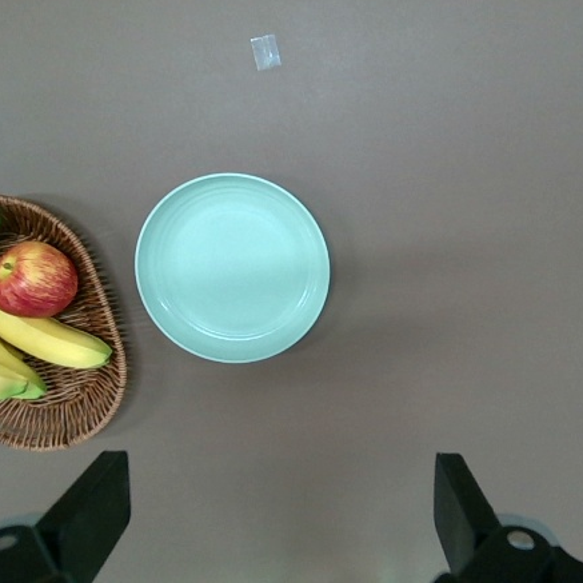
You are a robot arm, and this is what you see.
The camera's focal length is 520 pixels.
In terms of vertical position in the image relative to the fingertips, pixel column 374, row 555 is further down.
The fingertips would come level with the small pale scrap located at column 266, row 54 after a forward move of 363 mm.
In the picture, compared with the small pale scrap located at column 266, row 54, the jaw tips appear lower.
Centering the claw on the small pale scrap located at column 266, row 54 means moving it 40 mm left and 242 mm up.
